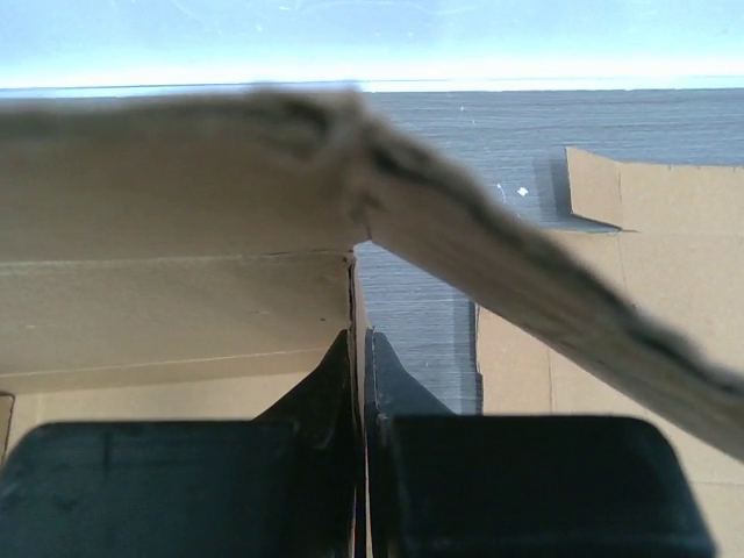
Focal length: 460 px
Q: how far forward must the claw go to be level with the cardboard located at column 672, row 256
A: About 15.7 cm
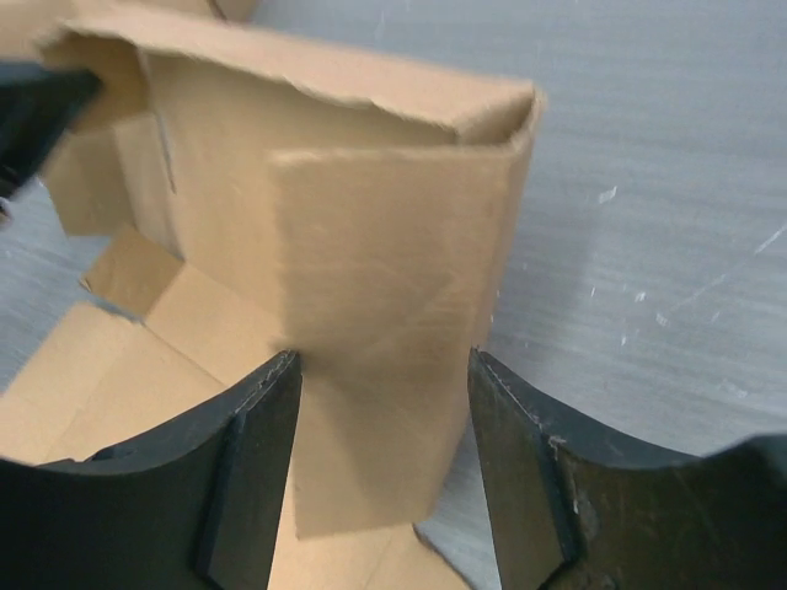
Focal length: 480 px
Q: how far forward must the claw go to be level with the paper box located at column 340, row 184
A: About 2.2 cm
